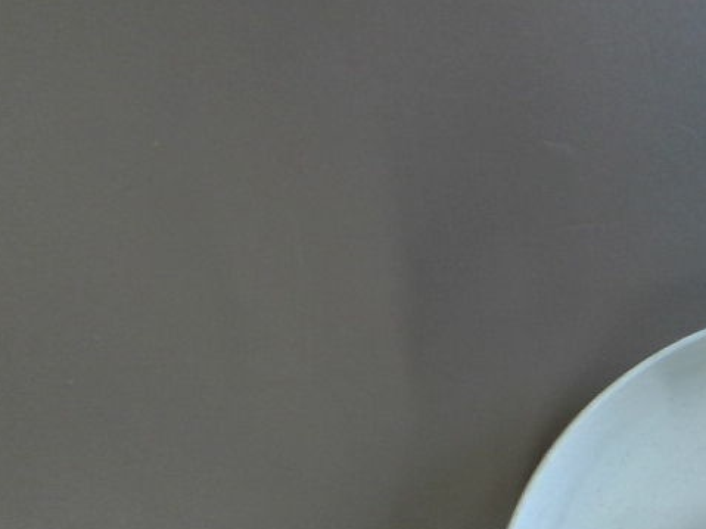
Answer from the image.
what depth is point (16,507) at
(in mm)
Somewhere near 223 mm.
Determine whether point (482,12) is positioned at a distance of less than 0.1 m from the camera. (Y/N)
N
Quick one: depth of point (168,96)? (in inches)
9 in.
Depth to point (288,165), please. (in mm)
229 mm or so.
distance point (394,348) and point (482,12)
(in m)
They're about 0.12 m apart.
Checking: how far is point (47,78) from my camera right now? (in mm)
230 mm or so.
